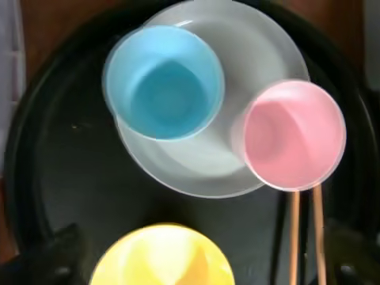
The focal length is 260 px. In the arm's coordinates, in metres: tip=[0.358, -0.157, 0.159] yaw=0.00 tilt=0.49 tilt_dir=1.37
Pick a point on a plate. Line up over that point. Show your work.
Plate: pixel (190, 171)
Where the gripper would land: (189, 181)
Gap right in the image ≈ 0.001 m
Gap up in the image ≈ 0.010 m
Image right, in the arm's axes = (cos(yaw), sin(yaw)) = (cos(0.00), sin(0.00)) = (1.000, 0.000)
Image up, in the arm's axes = (-sin(yaw), cos(yaw)) = (0.000, 1.000)
Move = gap right × image right + gap up × image up = 0.001 × (1.000, 0.000) + 0.010 × (0.000, 1.000) = (0.001, 0.010) m
New position = tip + move = (0.358, -0.157) + (0.001, 0.010) = (0.359, -0.147) m
Distance to move = √(0.001² + 0.010²) = 0.010 m
Lined up already (within 0.02 m)? 0.010 < 0.02, so yes
